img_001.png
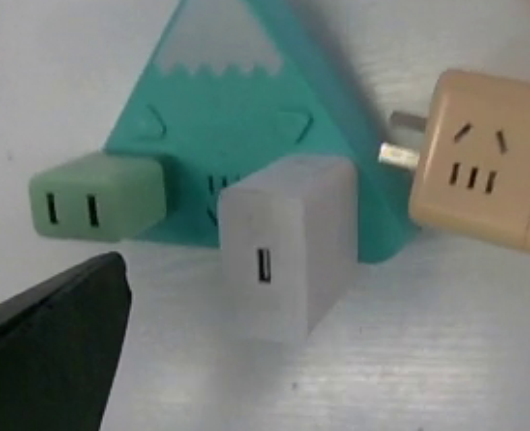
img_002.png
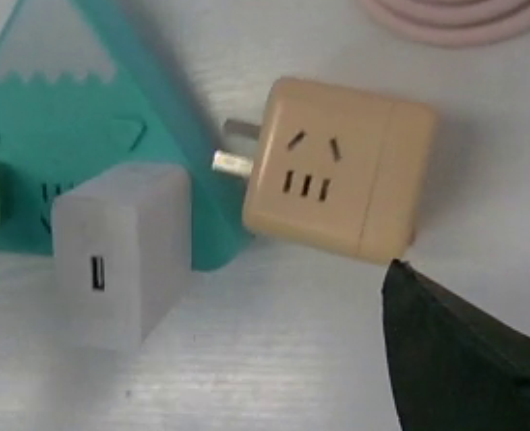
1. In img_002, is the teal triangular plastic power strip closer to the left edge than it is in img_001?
yes
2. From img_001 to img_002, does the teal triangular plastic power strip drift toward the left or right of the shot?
left
